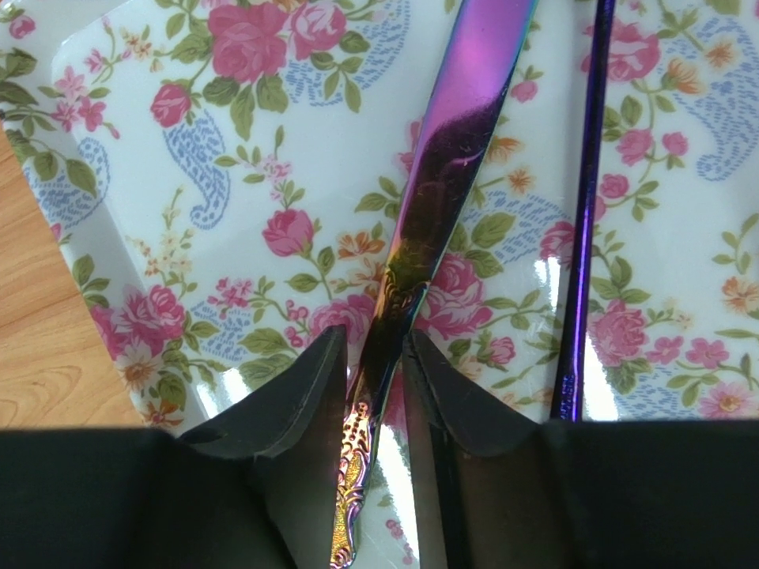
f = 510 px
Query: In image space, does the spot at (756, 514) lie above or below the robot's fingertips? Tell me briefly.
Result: The spot at (756, 514) appears below the robot's fingertips in the picture.
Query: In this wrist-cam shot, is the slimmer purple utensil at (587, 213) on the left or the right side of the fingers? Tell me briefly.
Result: Going by the photo, right.
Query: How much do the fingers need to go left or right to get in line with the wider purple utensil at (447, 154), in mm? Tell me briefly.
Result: Just about 20 mm right.
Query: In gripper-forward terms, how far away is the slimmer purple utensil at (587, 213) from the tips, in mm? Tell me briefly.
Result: About 22 mm, forward only.
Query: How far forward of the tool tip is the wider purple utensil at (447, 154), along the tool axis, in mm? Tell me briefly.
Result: About 32 mm.
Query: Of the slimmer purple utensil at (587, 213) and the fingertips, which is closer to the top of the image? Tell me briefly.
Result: The slimmer purple utensil at (587, 213) is nearer the top of the image than the fingertips.
